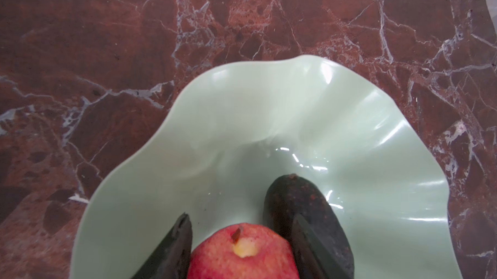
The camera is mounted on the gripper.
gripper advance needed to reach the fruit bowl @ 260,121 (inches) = 2.2
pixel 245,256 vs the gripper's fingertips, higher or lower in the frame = lower
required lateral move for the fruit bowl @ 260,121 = right
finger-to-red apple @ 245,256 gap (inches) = 0.7
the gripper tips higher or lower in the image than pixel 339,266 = higher
